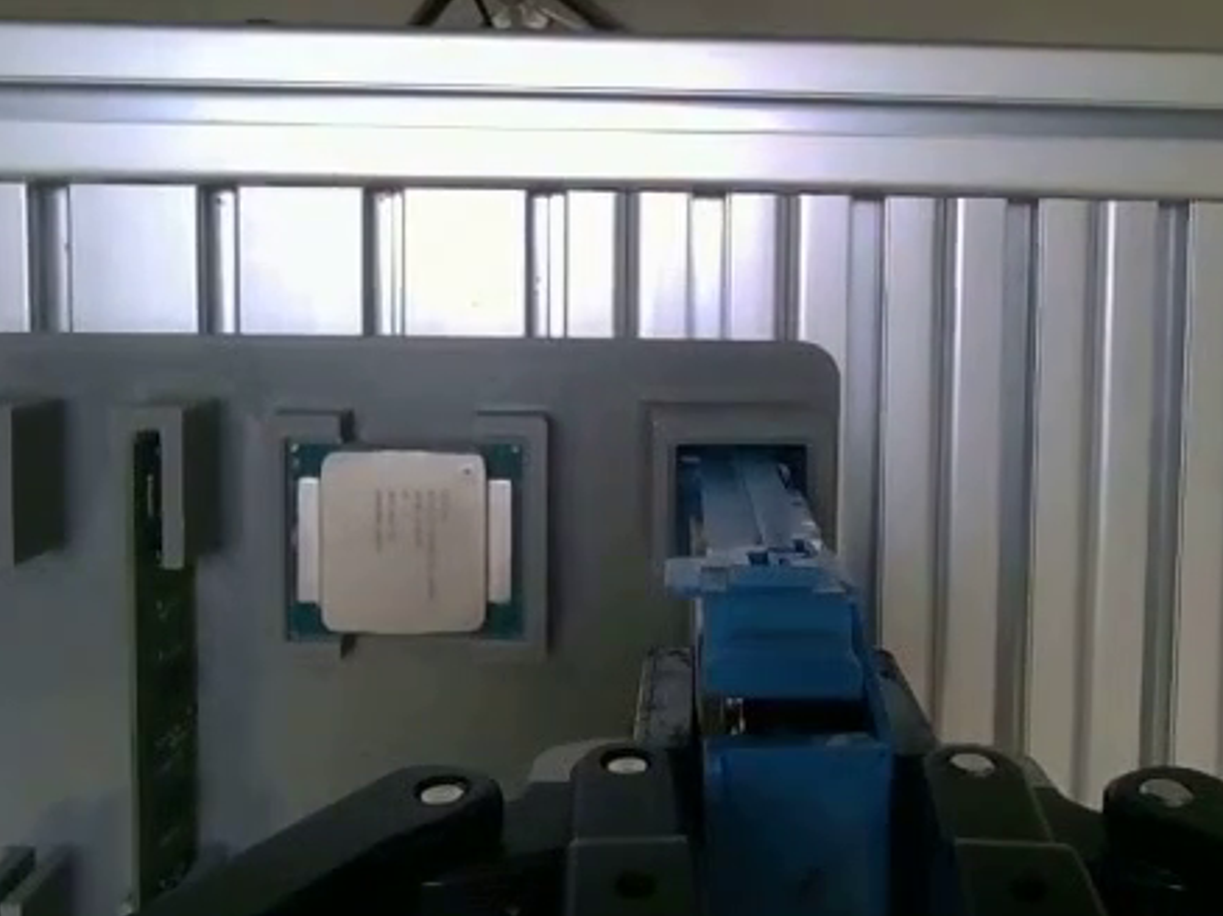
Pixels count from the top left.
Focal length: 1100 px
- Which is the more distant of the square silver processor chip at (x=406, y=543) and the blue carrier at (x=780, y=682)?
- the square silver processor chip
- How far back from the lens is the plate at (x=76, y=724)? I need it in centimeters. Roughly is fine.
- about 26 cm
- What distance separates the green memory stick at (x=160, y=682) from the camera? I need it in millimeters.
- about 246 mm
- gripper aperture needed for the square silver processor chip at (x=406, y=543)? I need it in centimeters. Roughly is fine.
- about 4 cm
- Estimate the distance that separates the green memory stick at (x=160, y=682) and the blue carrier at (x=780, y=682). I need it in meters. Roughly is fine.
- about 0.18 m
